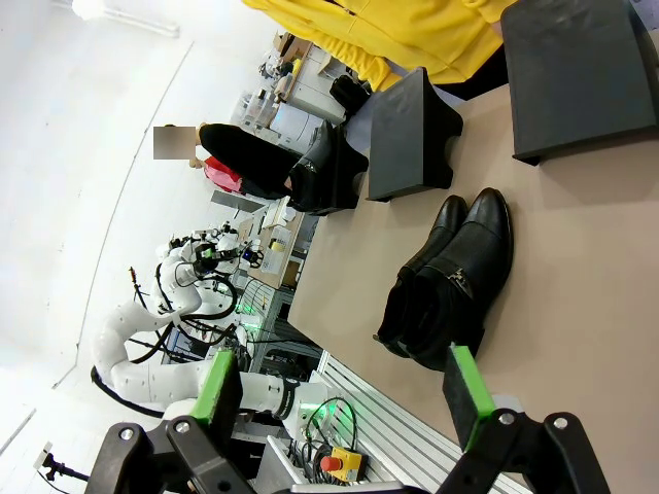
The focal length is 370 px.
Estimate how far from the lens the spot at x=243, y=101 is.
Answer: 486.6 centimeters
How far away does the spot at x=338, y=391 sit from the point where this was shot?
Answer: 105.7 centimeters
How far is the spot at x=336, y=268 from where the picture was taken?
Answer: 102.2 centimeters
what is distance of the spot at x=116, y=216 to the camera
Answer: 442.9 centimeters
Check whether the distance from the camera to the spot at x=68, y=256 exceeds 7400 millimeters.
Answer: no
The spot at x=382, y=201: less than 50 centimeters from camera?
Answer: no
